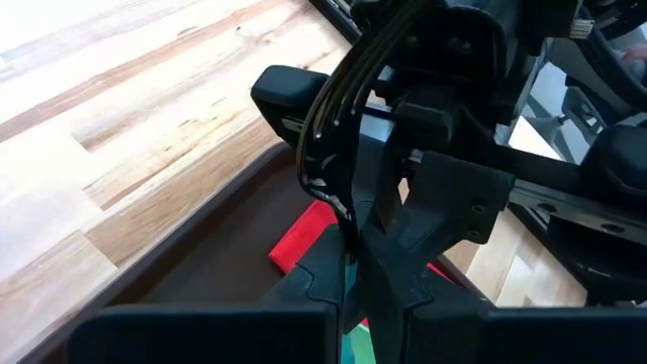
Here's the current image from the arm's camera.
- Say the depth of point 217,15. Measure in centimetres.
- 37.4 cm
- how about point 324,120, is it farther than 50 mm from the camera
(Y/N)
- Y
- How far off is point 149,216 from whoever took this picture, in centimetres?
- 27.5 cm
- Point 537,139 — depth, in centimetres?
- 51.8 cm
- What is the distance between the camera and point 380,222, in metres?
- 0.136 m
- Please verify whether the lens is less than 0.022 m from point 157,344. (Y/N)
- N
